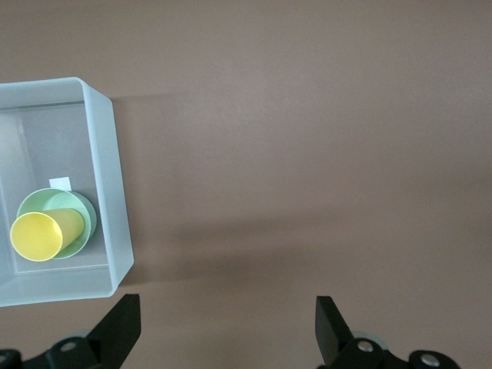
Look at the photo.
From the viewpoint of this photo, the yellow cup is 0.45 m away.
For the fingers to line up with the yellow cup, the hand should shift 0.31 m left.
